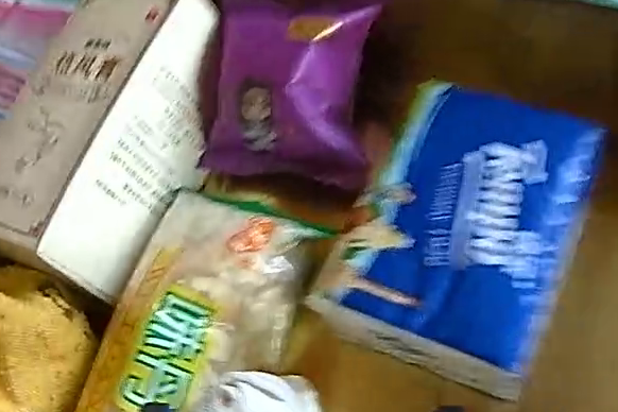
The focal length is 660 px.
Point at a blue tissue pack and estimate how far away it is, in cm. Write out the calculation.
Position in the image: (465, 237)
Edges: (367, 193), (564, 267)
Span in the image = √((564 - 367)² + (267 - 193)²) = 210 px
True span ≈ 5.2 cm
Depth = focal length · true span / span in the image = 660 · 5.2 / 210 = 16.3 cm
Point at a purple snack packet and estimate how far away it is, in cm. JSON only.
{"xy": [290, 104], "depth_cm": 18.3}
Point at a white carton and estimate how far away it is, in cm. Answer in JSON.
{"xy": [83, 153], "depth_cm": 17.3}
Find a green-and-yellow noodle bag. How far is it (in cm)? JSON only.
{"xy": [177, 343], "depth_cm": 16.3}
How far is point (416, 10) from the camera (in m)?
0.184
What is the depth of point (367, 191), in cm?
16.7
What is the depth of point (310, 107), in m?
0.184
